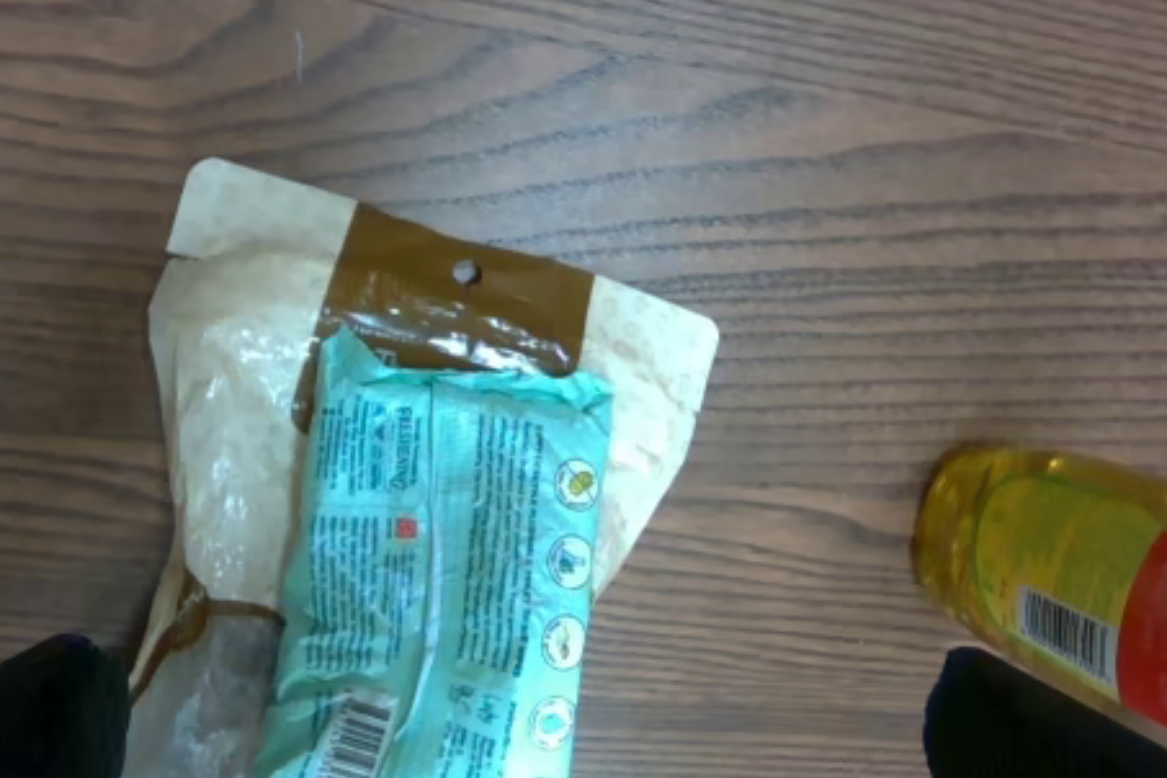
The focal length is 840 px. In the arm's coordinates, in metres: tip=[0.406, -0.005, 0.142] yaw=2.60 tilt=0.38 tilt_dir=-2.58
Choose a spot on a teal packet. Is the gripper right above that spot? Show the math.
Teal packet: pixel (418, 745)
Going straight down, the gripper lands at: (431, 478)
Gap right in the image ≈ -0.003 m
Gap up in the image ≈ -0.063 m
Image right, in the arm's axes = (cos(yaw), sin(yaw)) = (cos(2.60), sin(2.60)) = (-0.857, 0.516)
Image up, in the arm's axes = (-sin(yaw), cos(yaw)) = (-0.516, -0.857)
Move = gap right × image right + gap up × image up = -0.003 × (-0.857, 0.516) + (-0.063) × (-0.516, -0.857) = (0.035, 0.052) m
New position = tip + move = (0.406, -0.005) + (0.035, 0.052) = (0.441, 0.047) m
Distance to move = √(0.035² + 0.052²) = 0.063 m
Lined up (within 0.02 m)? 0.063 ≥ 0.02, so no
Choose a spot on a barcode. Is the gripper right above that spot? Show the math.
Barcode: pixel (1075, 637)
Going straight down, the gripper lands at: (431, 478)
Gap right in the image ≈ 0.171 m
Gap up in the image ≈ -0.046 m
Image right, in the arm's axes = (cos(yaw), sin(yaw)) = (cos(2.60), sin(2.60)) = (-0.857, 0.516)
Image up, in the arm's axes = (-sin(yaw), cos(yaw)) = (-0.516, -0.857)
Move = gap right × image right + gap up × image up = 0.171 × (-0.857, 0.516) + (-0.046) × (-0.516, -0.857) = (-0.123, 0.128) m
New position = tip + move = (0.406, -0.005) + (-0.123, 0.128) = (0.283, 0.123) m
Distance to move = √((-0.123)² + 0.128²) = 0.178 m
Lined up (within 0.02 m)? 0.178 ≥ 0.02, so no
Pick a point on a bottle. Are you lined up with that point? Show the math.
Bottle: pixel (1075, 555)
Going straight down, the gripper lands at: (431, 478)
Gap right in the image ≈ 0.173 m
Gap up in the image ≈ -0.024 m
Image right, in the arm's axes = (cos(yaw), sin(yaw)) = (cos(2.60), sin(2.60)) = (-0.857, 0.516)
Image up, in the arm's axes = (-sin(yaw), cos(yaw)) = (-0.516, -0.857)
Move = gap right × image right + gap up × image up = 0.173 × (-0.857, 0.516) + (-0.024) × (-0.516, -0.857) = (-0.136, 0.110) m
New position = tip + move = (0.406, -0.005) + (-0.136, 0.110) = (0.270, 0.105) m
Distance to move = √((-0.136)² + 0.110²) = 0.175 m
Lined up (within 0.02 m)? 0.175 ≥ 0.02, so no
